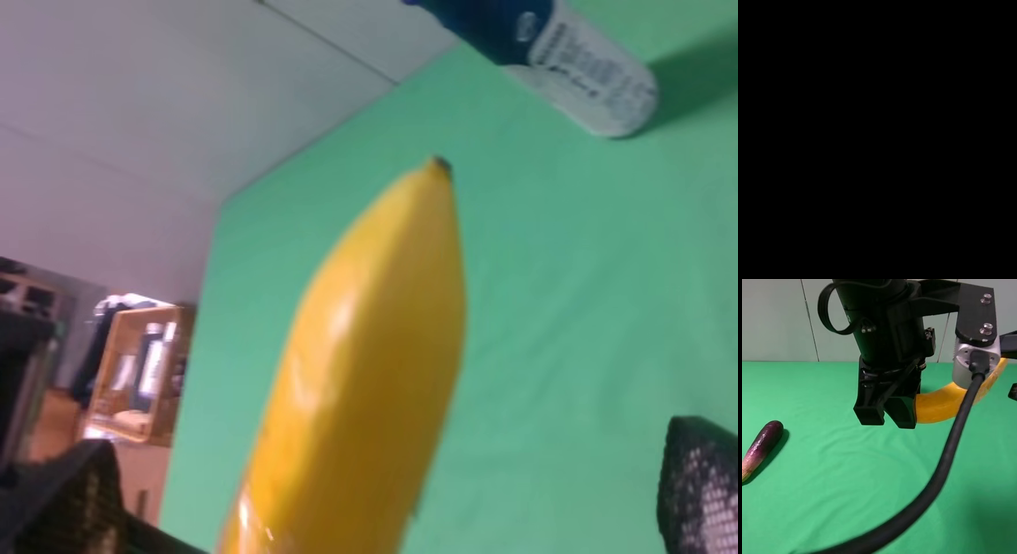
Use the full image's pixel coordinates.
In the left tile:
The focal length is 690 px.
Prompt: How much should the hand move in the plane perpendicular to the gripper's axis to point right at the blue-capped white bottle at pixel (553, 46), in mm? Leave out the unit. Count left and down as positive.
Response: [-98, -46]

